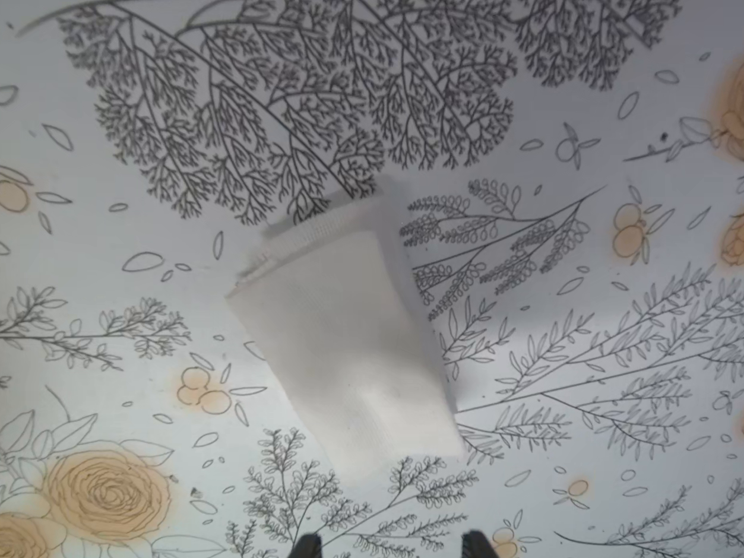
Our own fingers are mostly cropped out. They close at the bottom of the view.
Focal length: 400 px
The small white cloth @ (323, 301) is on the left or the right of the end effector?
Left
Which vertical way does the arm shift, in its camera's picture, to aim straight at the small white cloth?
Up
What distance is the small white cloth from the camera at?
4.8 inches
